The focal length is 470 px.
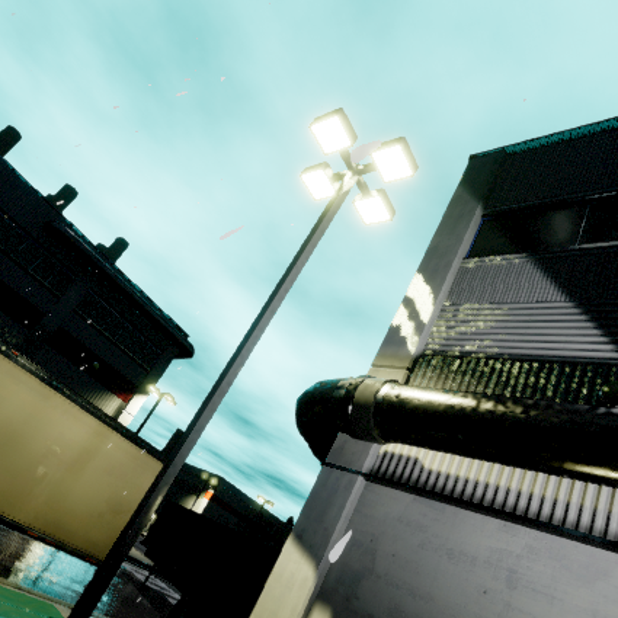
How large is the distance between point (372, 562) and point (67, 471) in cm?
651

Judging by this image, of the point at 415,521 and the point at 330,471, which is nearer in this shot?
the point at 415,521

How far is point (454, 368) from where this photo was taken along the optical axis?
9.58 m

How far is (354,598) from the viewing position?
7286mm

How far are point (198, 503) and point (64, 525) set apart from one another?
5601cm

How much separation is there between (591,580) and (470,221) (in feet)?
27.8

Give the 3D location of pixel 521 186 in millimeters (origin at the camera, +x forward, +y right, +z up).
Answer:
(12545, 5296, 2955)

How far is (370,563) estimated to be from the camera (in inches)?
298

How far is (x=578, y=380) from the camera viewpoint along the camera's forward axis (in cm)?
810

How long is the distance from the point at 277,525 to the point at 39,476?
6679cm

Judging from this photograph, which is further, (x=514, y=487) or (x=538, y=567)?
(x=514, y=487)

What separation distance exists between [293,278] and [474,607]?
5.78 meters

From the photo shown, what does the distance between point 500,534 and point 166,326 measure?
96.6ft

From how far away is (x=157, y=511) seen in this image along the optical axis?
62795 millimetres

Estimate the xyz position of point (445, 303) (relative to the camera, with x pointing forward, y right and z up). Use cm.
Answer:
(1104, 312, 5)

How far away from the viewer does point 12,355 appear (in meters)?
8.62

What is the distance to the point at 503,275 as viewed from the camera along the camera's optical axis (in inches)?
421

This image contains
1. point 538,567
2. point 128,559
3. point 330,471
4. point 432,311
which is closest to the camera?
point 538,567

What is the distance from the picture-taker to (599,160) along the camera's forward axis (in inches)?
460

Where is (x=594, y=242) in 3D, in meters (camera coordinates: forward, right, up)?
(10.23, 5.83, 1.28)

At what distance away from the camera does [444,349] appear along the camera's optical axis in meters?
10.1

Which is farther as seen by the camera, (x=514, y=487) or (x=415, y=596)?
(x=514, y=487)

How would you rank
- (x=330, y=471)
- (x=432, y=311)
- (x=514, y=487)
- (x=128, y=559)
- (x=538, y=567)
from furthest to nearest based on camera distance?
(x=128, y=559)
(x=432, y=311)
(x=330, y=471)
(x=514, y=487)
(x=538, y=567)
